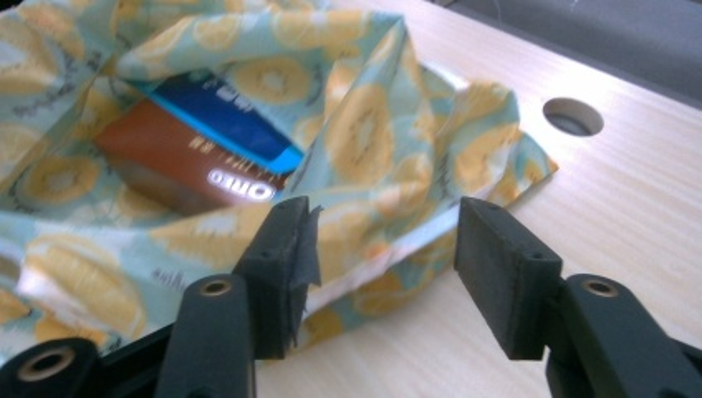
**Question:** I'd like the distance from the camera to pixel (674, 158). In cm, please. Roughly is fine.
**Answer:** Around 26 centimetres.

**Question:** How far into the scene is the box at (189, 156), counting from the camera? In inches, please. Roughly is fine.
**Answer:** Around 8 inches.

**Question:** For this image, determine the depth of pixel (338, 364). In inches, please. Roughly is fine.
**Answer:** Around 7 inches.

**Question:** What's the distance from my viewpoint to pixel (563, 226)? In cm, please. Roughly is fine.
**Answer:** Around 23 centimetres.

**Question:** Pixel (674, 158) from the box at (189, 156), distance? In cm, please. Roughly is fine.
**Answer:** Around 33 centimetres.

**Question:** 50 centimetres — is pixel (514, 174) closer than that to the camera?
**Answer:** Yes.

